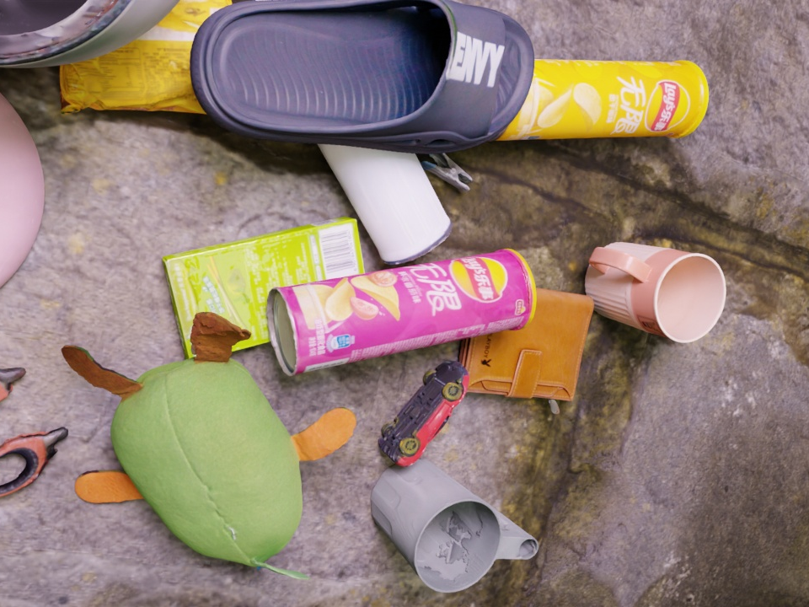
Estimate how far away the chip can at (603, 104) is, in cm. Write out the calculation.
Edges: (525, 99), (708, 99)
Physical span parallel to the image plane ≈ 16.4 cm
Apparent span = 708 − 525 = 183 px
Focal length ≈ 770 px
Depth = focal length × physical span / apparent span = 770 × 16.4 / 183 = 69.0 cm
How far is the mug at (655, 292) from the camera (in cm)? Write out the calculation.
Edges: (584, 281), (725, 304)
Physical span parallel to the image plane ≈ 13.5 cm
Apparent span = √((725 − 584)² + (304 − 281)²) = 143 px
Depth = focal length × physical span / apparent span = 770 × 13.5 / 143 = 72.7 cm
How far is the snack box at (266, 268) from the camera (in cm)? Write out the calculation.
Edges: (174, 310), (364, 269)
Physical span parallel to the image plane ≈ 15.7 cm
Apparent span = √((364 − 174)² + (310 − 269)²) = 194 px
Depth = focal length × physical span / apparent span = 770 × 15.7 / 194 = 62.3 cm
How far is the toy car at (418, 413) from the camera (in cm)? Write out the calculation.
Edges: (463, 365), (388, 458)
Physical span parallel to the image plane ≈ 10.7 cm
Apparent span = √((463 − 388)² + (458 − 365)²) = 119 px
Depth = focal length × physical span / apparent span = 770 × 10.7 / 119 = 69.2 cm
